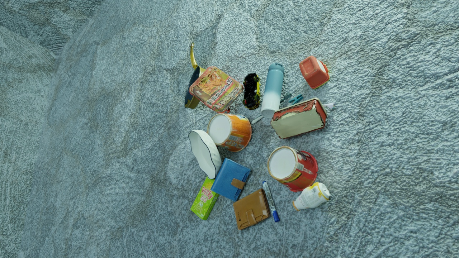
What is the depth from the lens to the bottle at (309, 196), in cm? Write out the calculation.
Edges: (294, 207), (327, 188)
Real size across the line of sight ~ 11.4 cm
Apparent size = sqrt((327 - 294)**2 + (207 - 188)**2) = 38 px
Focal length ~ 330 px
Distance from the camera = focal length * real size / apparent size = 330 * 11.4 / 38 = 99.0 cm
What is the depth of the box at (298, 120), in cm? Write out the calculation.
Edges: (273, 128), (325, 110)
Real size across the line of sight ~ 18.1 cm
Apparent size = sqrt((325 - 273)**2 + (128 - 110)**2) = 55 px
Distance from the camera = focal length * real size / apparent size = 330 * 18.1 / 55 = 108.6 cm
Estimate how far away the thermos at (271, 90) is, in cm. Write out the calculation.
Edges: (277, 63), (268, 118)
Real size across the line of sight ~ 20.5 cm
Apparent size = sqrt((277 - 268)**2 + (118 - 63)**2) = 56 px
Distance from the camera = focal length * real size / apparent size = 330 * 20.5 / 56 = 120.8 cm
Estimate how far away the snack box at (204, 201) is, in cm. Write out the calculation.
Edges: (214, 179), (196, 214)
Real size across the line of sight ~ 15.5 cm
Apparent size = sqrt((214 - 196)**2 + (214 - 179)**2) = 39 px
Distance from the camera = focal length * real size / apparent size = 330 * 15.5 / 39 = 131.2 cm
